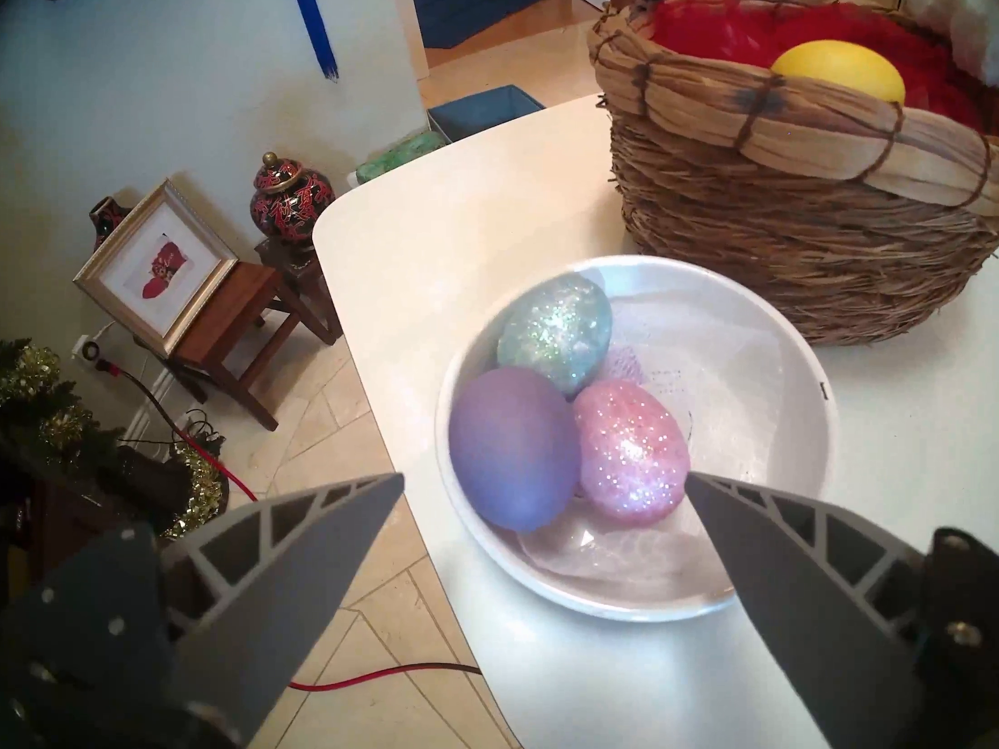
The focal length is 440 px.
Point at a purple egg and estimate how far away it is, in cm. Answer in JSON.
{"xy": [513, 454], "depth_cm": 12.0}
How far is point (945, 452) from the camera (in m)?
0.178
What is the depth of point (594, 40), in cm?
18.4
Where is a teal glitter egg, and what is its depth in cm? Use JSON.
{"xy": [555, 332], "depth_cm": 15.9}
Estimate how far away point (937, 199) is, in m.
0.120
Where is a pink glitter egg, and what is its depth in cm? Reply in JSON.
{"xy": [633, 451], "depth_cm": 13.7}
